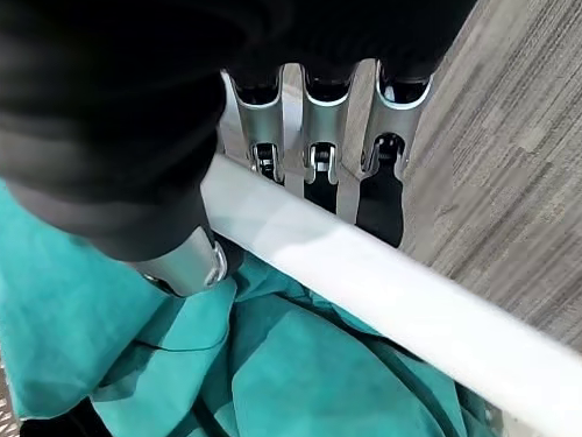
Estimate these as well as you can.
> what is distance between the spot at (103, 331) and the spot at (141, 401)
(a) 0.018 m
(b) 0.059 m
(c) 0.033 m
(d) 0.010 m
(c)
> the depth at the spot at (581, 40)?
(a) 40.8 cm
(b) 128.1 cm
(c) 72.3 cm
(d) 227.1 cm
(c)
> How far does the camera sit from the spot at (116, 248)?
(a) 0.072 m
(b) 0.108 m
(a)
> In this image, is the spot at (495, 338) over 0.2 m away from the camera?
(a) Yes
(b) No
(b)
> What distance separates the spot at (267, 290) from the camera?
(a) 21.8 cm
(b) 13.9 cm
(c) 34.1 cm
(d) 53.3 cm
(b)
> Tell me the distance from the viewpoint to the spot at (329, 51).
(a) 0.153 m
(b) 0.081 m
(b)
